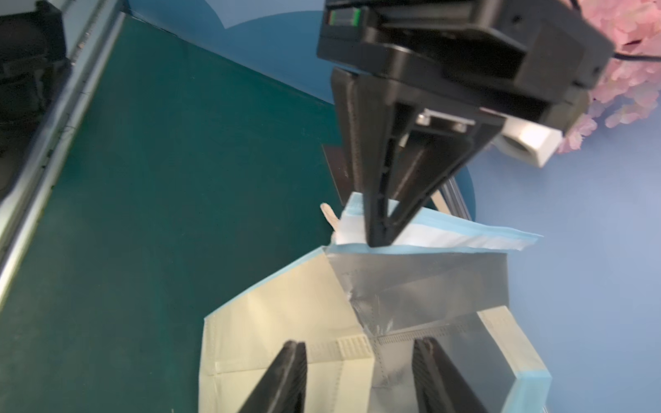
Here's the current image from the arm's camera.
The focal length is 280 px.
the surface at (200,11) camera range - 0.566 m
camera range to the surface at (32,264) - 0.299 m
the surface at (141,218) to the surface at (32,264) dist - 0.096 m
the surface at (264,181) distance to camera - 0.497 m
